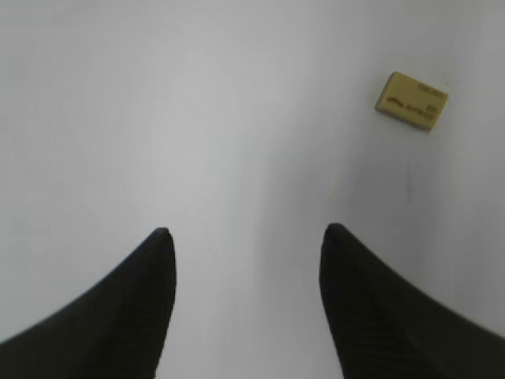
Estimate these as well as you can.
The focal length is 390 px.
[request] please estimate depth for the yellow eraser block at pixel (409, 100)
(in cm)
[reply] The camera is 20.6 cm from the yellow eraser block at pixel (409, 100).
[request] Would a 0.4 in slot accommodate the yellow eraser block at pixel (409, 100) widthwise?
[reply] no
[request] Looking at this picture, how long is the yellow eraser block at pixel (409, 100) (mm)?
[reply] 32 mm, roughly.
